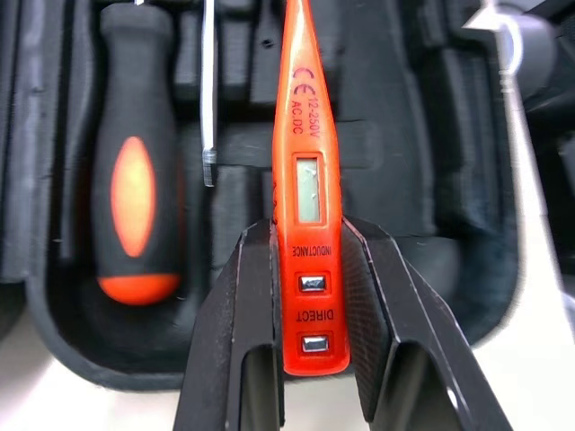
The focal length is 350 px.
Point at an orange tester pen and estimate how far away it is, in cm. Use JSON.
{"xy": [307, 206], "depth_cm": 9.1}
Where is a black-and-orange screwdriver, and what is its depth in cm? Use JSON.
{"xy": [136, 180], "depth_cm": 10.2}
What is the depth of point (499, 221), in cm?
11.5
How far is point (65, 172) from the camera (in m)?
0.102
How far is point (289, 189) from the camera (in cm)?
9.3
